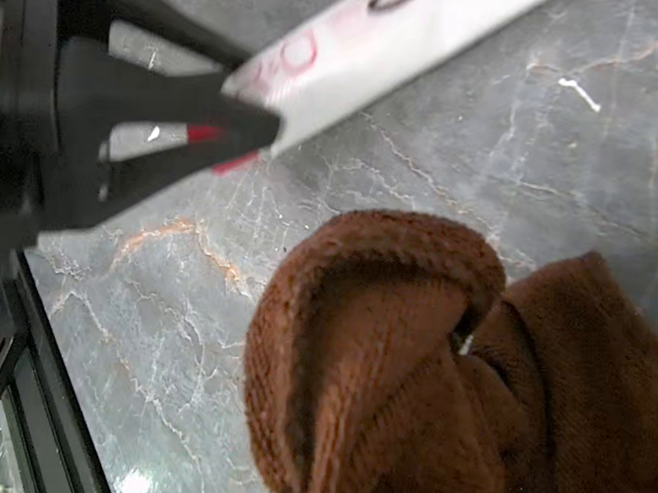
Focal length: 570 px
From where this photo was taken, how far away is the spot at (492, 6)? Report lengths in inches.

Around 7.1 inches

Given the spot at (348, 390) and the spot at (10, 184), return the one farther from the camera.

The spot at (10, 184)

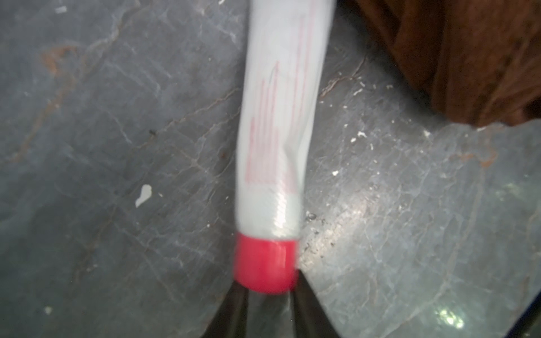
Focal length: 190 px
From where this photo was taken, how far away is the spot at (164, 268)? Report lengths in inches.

Around 3.8 inches

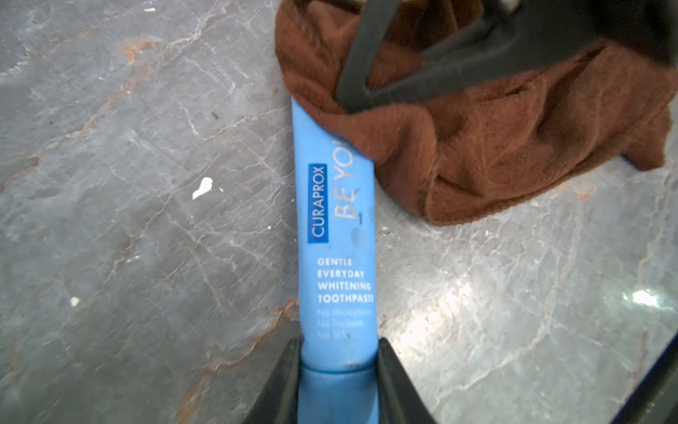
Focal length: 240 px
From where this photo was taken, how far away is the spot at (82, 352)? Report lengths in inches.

Around 3.7 inches

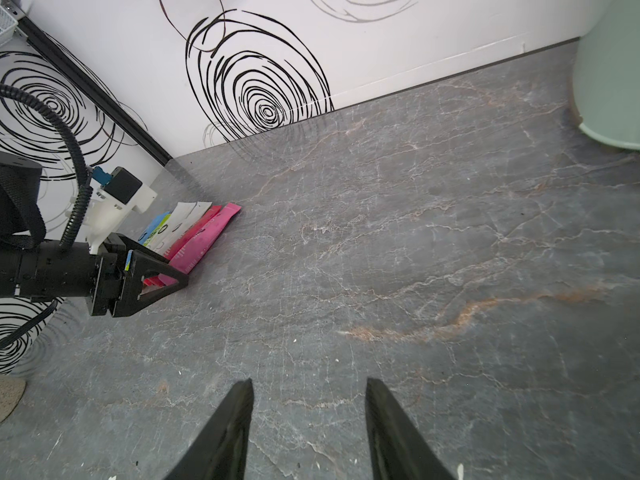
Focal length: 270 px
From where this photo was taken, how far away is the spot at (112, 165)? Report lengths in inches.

Around 27.4 inches

